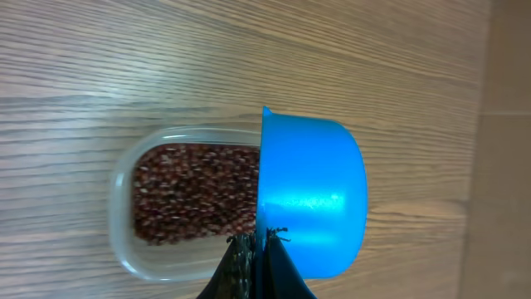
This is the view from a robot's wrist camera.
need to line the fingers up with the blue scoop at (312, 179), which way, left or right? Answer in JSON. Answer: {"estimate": "right"}
